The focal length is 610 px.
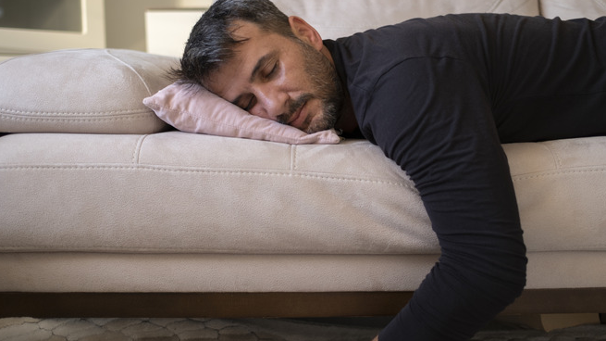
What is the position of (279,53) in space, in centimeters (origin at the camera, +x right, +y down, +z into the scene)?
(-4, -22, 116)

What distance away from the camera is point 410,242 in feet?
3.32

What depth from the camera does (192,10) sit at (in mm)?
2622

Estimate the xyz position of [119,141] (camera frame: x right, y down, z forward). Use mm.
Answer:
(-319, -51, 1067)

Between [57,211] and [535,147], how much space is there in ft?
2.72

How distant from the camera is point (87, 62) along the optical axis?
3.82 ft

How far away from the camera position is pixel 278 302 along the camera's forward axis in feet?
3.51

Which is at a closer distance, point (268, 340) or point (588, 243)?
point (588, 243)

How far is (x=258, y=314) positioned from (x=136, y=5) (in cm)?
260

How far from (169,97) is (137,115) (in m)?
0.07

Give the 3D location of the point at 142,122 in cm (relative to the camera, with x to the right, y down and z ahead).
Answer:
(-30, -9, 114)

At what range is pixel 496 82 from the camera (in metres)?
1.08

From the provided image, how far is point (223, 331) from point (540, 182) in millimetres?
743

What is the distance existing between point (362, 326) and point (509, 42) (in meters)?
0.71

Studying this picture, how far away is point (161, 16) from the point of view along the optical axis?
2.55 m

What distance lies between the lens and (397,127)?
943 mm

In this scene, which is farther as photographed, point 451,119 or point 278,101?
point 278,101

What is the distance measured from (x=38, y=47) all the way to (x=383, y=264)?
7.38 feet

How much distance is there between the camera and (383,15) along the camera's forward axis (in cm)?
174

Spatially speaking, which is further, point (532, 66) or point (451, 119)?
point (532, 66)

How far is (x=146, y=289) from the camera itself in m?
1.06
